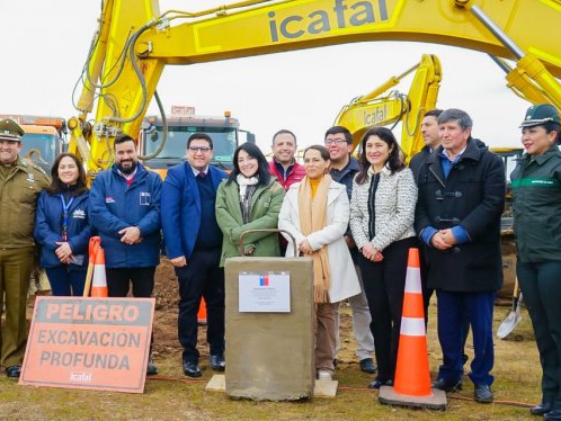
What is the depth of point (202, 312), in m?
8.41
